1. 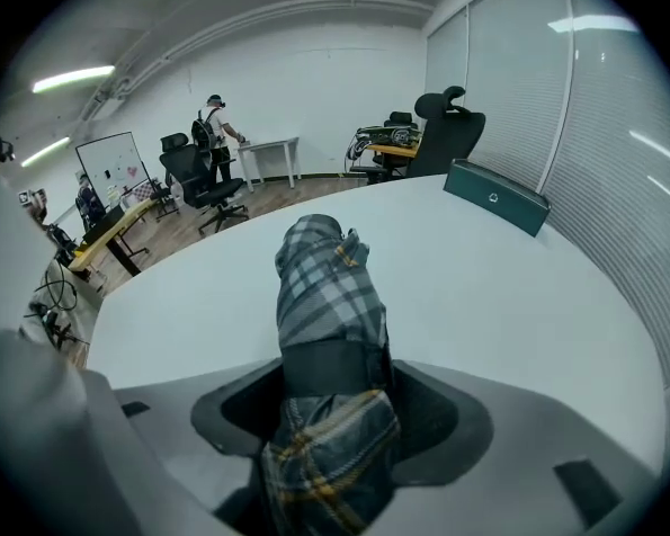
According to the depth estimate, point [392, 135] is 104.1 cm from the camera.
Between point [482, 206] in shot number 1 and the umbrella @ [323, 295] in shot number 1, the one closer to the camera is the umbrella @ [323, 295] in shot number 1.
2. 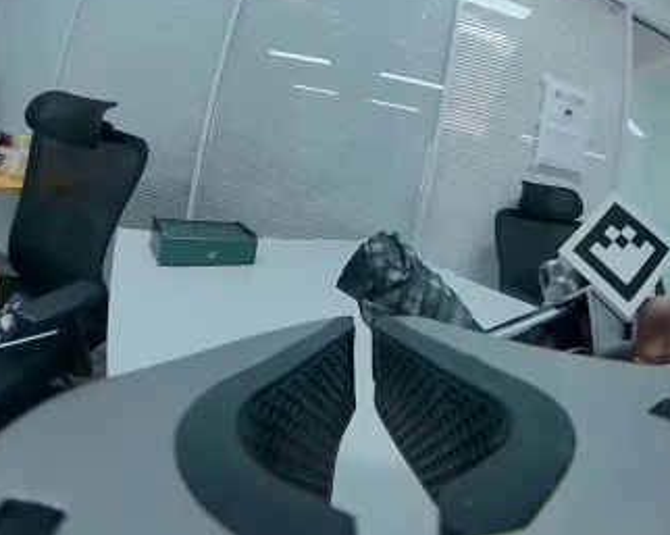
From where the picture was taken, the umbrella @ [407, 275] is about 23.4 cm away.
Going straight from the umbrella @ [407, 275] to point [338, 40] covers 139.0 cm.
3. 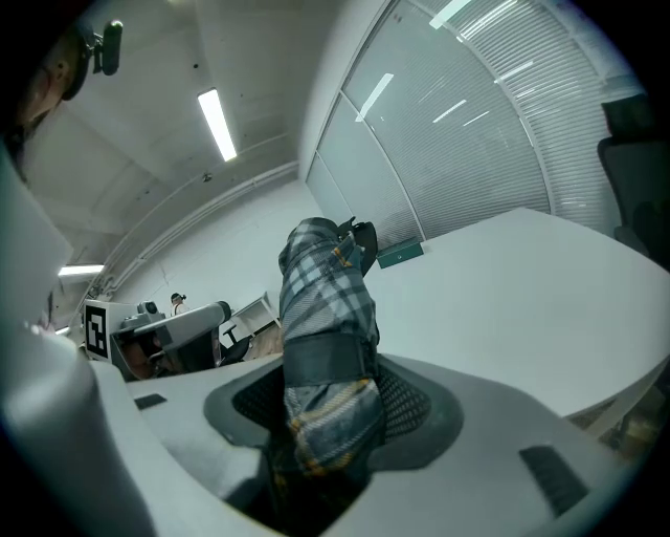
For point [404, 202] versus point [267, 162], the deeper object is point [267, 162].
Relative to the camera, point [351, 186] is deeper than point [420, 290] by 145.8 cm.
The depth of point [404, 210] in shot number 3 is 144.3 cm.
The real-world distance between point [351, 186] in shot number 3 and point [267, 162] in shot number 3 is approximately 214.5 cm.
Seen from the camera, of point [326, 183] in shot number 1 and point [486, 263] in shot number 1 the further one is point [326, 183] in shot number 1.
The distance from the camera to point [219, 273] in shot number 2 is 71.5 cm.
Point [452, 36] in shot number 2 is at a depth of 113.6 cm.
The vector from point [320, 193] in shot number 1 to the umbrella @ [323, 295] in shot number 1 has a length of 243.7 cm.
